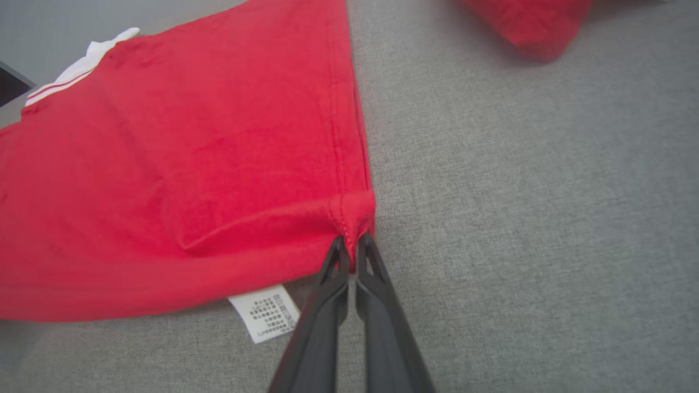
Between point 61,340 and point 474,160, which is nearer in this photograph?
point 474,160

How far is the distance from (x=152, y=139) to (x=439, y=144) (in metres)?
0.203

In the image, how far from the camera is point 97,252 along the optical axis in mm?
175

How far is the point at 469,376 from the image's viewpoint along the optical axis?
115 millimetres

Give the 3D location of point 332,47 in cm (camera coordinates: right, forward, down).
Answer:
(-1.1, 19.5, -10.8)

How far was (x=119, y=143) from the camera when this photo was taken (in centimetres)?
20.9

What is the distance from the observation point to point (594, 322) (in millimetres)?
108

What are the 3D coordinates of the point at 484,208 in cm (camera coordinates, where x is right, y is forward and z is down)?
(6.7, 13.3, 0.6)

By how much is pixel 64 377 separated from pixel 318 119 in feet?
0.783

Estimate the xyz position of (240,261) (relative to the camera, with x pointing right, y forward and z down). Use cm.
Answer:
(-5.7, 14.3, 3.4)

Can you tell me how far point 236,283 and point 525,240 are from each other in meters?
0.143

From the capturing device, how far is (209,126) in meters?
0.191

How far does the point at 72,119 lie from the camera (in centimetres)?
24.6

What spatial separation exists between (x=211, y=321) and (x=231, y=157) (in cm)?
9.8

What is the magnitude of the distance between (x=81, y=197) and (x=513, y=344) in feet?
0.945

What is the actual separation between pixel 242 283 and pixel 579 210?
167mm

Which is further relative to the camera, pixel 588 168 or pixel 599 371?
pixel 588 168

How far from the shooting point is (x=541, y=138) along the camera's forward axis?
13.9 centimetres

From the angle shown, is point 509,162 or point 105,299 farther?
point 105,299

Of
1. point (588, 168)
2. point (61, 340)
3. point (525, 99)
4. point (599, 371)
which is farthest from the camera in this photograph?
point (61, 340)

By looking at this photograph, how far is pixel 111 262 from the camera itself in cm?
16.9

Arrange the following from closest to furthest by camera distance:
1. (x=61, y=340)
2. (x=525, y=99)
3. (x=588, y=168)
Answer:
(x=588, y=168), (x=525, y=99), (x=61, y=340)

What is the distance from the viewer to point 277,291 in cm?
14.0
